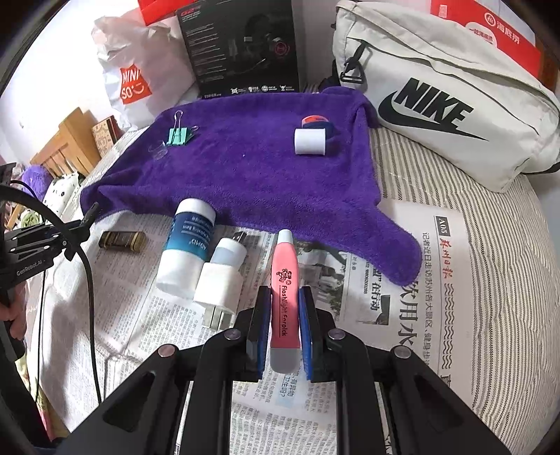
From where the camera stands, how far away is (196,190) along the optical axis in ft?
0.529

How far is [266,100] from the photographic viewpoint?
26.2 centimetres

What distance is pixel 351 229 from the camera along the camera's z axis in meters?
0.141

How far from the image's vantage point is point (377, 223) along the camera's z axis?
129mm

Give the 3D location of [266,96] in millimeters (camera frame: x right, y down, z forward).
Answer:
(-26, -201, 260)

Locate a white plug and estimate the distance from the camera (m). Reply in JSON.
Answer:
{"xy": [218, 283], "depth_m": 0.131}

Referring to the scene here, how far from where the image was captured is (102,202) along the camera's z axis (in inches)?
8.20

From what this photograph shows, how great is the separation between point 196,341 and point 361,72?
0.328 meters

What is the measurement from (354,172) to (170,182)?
0.203 m

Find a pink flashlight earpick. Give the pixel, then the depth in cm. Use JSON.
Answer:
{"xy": [285, 279], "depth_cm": 11.9}

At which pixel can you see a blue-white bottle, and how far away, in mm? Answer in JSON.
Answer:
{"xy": [189, 245], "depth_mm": 143}

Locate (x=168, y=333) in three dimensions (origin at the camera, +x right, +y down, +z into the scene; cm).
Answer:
(-9.0, 7.4, 13.7)

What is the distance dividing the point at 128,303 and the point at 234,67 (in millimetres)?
397

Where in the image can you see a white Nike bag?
(448, 105)

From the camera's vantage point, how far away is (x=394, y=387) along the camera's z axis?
0.168ft

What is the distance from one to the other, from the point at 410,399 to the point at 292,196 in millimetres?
132

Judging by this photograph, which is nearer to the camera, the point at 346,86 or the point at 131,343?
the point at 131,343

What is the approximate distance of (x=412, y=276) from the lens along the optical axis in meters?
0.132

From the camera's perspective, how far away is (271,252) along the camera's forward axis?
0.168 meters

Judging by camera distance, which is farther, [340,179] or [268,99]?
[268,99]

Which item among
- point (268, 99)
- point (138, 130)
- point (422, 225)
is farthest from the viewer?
point (138, 130)

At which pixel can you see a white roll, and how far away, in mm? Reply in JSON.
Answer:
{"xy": [309, 139], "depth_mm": 202}
